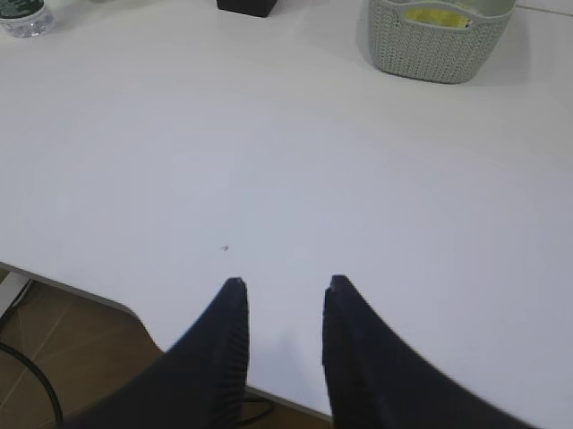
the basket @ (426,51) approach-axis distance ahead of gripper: 39 centimeters
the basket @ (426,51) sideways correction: right 16 centimeters
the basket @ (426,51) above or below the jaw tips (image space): above
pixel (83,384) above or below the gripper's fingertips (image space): below
